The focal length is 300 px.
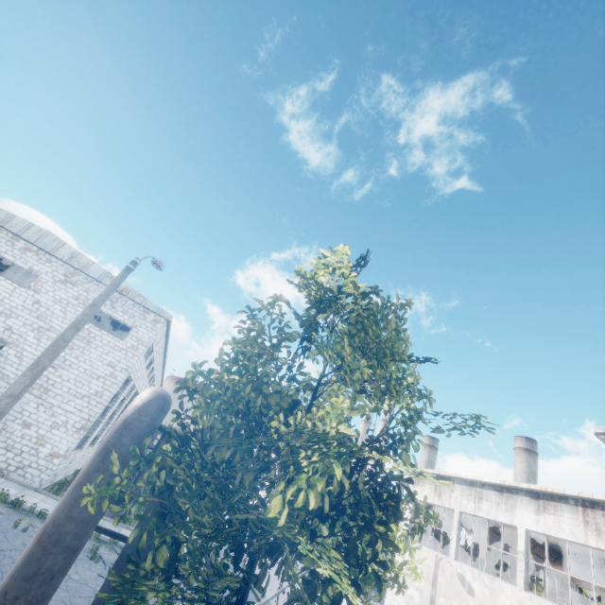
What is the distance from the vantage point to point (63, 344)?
850 centimetres

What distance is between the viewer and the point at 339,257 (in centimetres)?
560

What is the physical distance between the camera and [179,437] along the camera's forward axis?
3061 millimetres

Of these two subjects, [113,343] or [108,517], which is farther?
[113,343]

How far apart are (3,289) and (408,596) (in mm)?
31462

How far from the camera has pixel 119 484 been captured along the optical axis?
4164 mm

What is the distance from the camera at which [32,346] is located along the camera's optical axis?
58.2 ft

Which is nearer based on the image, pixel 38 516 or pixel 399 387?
pixel 399 387

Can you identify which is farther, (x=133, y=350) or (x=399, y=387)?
(x=133, y=350)

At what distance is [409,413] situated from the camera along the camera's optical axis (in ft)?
14.6

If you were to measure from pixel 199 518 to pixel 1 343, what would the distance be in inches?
862

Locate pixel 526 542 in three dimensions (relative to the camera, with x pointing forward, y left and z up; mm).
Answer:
(15703, -11606, -12440)

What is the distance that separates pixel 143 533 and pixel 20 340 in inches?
832

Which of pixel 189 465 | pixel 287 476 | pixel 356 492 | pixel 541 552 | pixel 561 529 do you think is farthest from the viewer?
pixel 541 552

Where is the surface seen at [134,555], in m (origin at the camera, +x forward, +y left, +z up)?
(3.90, 2.16, -3.26)

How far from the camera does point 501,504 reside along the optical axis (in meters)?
17.5

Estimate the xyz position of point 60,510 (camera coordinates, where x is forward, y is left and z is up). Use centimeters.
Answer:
(379, 303, -261)

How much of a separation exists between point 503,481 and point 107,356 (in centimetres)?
2510

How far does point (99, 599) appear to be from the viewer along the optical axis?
146 inches

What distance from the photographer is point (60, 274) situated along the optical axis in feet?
64.5

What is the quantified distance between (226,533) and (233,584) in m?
0.56

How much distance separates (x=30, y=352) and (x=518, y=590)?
94.6 ft

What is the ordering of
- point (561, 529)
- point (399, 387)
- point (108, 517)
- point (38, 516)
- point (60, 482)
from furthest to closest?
point (60, 482) → point (108, 517) → point (561, 529) → point (38, 516) → point (399, 387)
